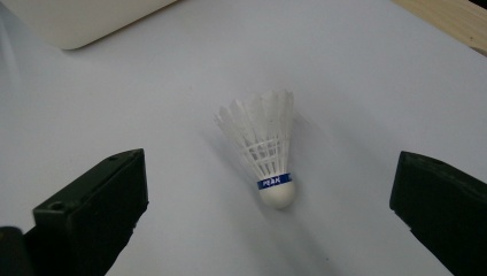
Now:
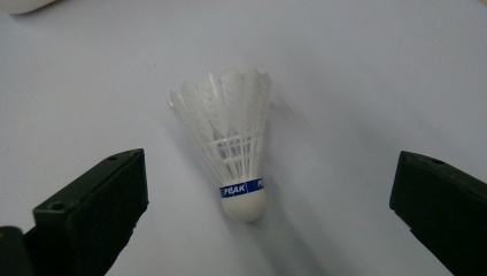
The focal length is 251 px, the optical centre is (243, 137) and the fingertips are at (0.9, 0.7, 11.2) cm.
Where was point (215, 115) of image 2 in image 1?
[257, 124]
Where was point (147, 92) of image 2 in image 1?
[187, 110]
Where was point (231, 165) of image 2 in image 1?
[268, 162]
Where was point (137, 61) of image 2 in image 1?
[175, 85]
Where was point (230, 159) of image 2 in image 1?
[267, 157]
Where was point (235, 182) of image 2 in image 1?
[271, 176]
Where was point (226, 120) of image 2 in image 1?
[265, 127]
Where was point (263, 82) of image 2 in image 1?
[290, 98]
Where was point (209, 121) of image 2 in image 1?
[252, 128]
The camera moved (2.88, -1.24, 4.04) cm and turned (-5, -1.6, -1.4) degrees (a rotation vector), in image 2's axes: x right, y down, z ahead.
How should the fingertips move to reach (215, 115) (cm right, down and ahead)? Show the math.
Same point in image 1: (257, 124)
Lens distortion: small
With the camera's turn undone = (257, 124) rotated by (5, 1.6, 1.4) degrees = (265, 102)
Shift in x = 265 − 215 = 50 px
Pixels from centre = 265 − 243 = 22 px
Depth = (focal length × move right − pixels from centre × move ahead) ÷ shift = (251 × 2.88 − 22 × 4.04) ÷ 50 = (722.88 − 88.88) ÷ 50 = 634 ÷ 50 = 12.7 cm
Right of the camera = (x − centre x) × depth ÷ focal length = (215 − 243) × 12.7 ÷ 251 = -1.4 cm
Down from the camera = (y − centre y) × depth ÷ focal length = (115 − 137) × 12.7 ÷ 251 = -1.1 cm
From the fingertips = (right, down, depth) − fingertips = (-1.4, -1.1, 12.7) − (0.9, 0.7, 11.2) = (-2.3, -1.8, 1.5) cm
Would the fingertips close on that exact spot? no
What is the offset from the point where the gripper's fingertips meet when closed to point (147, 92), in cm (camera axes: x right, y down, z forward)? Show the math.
Same point in image 1: (187, 110)
Lens distortion: small
With the camera's turn undone = (187, 110) rotated by (5, 1.6, 1.4) degrees = (195, 87)
Shift in x = 195 − 147 = 48 px
Pixels from centre = 195 − 243 = -48 px
Depth = (focal length × move right − pixels from centre × move ahead) ÷ shift = (251 × 2.88 − (-48) × 4.04) ÷ 48 = (722.88 − (-193.92)) ÷ 48 = 916.8 ÷ 48 = 19.1 cm
Right of the camera = (x − centre x) × depth ÷ focal length = (147 − 243) × 19.1 ÷ 251 = -7.3 cm
Down from the camera = (y − centre y) × depth ÷ focal length = (92 − 137) × 19.1 ÷ 251 = -3.4 cm
From the fingertips = (right, down, depth) − fingertips = (-7.3, -3.4, 19.1) − (0.9, 0.7, 11.2) = (-8.2, -4.1, 7.9) cm
Would the fingertips close on that exact spot? no
